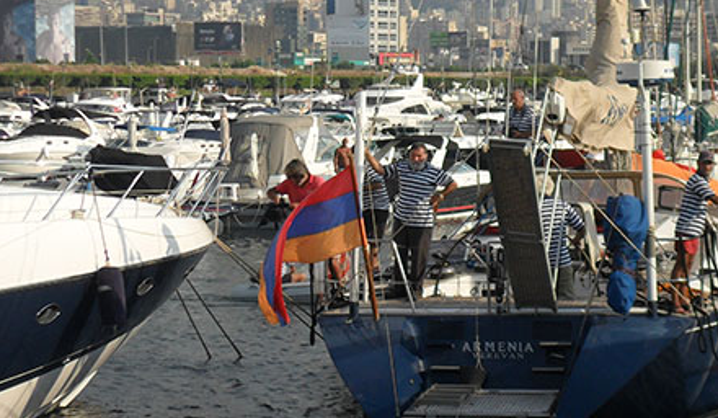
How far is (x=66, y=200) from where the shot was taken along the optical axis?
43.0 ft

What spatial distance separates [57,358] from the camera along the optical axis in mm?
12850

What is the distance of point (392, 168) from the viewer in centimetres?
1366

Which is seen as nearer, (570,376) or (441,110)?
(570,376)

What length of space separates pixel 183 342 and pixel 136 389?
8.47 ft

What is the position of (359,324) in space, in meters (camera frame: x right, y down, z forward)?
(0.01, 0.92, 11.48)

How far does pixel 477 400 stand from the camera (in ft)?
37.5

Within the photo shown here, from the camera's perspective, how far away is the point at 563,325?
11.2m

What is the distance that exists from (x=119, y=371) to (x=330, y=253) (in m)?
5.63

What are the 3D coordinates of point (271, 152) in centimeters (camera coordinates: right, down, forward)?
(-186, -120, 3063)

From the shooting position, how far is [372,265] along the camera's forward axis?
11797mm

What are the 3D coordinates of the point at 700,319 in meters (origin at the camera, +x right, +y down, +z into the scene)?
(2.72, 0.88, 11.45)

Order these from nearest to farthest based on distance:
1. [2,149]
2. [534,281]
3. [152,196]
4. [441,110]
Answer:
[534,281] → [152,196] → [2,149] → [441,110]

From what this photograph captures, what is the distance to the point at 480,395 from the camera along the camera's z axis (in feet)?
37.8

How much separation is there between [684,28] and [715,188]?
20502mm

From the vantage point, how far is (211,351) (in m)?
17.1

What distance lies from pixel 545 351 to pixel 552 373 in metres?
0.20

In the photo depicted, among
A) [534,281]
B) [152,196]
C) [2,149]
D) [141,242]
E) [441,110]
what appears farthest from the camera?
[441,110]

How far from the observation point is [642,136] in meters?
11.1

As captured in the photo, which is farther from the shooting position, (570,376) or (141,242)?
(141,242)

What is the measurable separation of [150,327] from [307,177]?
3.50 meters

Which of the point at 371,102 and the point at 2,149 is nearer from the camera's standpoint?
the point at 2,149

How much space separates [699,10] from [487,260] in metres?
20.1
